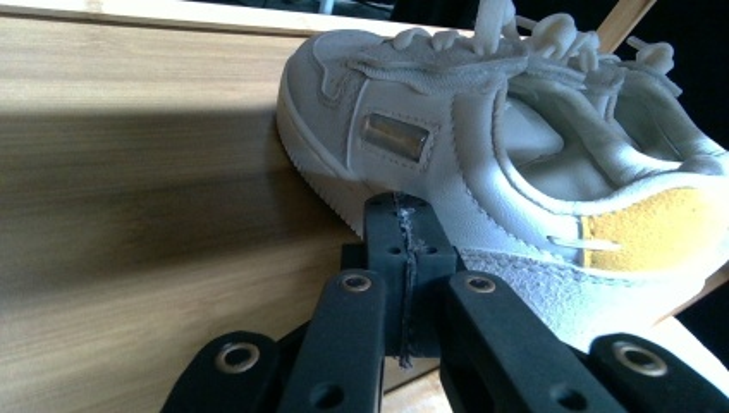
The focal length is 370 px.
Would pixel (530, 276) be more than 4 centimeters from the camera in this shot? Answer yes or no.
Yes.
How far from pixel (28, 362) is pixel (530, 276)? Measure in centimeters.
12.2
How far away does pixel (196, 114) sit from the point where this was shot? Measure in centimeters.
15.2
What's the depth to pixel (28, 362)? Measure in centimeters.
8.5
